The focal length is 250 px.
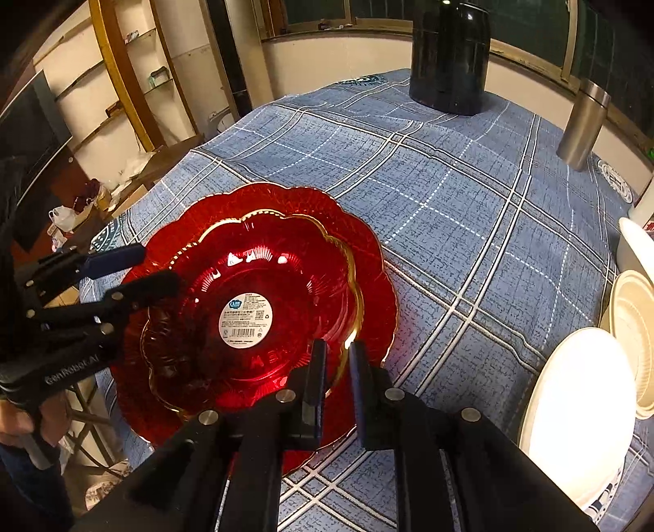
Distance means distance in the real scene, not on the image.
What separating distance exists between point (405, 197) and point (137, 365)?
0.883 feet

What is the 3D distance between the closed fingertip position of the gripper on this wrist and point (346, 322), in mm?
20

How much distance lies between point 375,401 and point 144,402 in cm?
14.4

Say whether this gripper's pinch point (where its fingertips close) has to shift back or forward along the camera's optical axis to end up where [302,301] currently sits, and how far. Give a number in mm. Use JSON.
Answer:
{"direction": "forward", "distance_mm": 45}

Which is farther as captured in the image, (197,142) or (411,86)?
(197,142)

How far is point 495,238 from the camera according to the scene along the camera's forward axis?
0.196 metres

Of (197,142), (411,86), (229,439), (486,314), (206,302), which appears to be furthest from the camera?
(197,142)

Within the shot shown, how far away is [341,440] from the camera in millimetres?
129

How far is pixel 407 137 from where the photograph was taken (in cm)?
26.2

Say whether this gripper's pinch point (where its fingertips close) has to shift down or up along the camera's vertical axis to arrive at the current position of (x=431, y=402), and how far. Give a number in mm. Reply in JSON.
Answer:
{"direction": "down", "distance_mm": 40}

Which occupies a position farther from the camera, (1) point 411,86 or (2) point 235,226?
(1) point 411,86

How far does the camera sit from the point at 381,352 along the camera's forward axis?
0.116 meters

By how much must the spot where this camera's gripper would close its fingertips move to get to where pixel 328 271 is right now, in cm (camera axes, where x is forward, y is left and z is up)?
(3.8, 0.4, 4.4)

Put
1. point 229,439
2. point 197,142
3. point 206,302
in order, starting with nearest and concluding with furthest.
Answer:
point 229,439, point 206,302, point 197,142

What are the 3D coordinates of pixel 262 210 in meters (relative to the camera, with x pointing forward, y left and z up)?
(0.187, 0.056, 0.056)

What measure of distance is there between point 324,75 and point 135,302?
1.887 metres

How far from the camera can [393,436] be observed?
2.50 inches

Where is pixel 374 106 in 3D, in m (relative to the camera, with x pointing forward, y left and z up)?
(0.350, -0.070, 0.300)

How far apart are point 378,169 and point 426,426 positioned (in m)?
0.256

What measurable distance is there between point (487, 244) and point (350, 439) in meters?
0.191

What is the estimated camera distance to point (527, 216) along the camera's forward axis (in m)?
0.202

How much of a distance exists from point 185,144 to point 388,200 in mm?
1348

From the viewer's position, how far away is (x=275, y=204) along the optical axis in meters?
0.185

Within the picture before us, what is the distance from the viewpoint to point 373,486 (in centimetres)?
11.4

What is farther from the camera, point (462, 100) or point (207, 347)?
point (462, 100)

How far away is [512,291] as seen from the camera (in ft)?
0.547

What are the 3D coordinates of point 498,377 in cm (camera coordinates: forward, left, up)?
(13.5, -11.2, -6.5)
